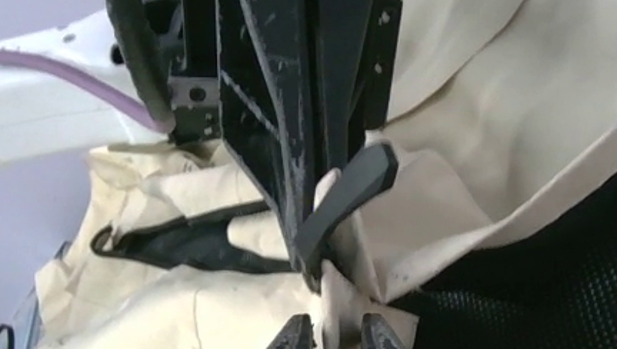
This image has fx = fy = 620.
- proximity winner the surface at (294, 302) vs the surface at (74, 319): surface at (294, 302)
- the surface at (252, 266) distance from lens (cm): 36
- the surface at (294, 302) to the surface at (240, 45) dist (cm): 14
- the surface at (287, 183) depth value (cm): 17
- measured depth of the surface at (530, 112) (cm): 24
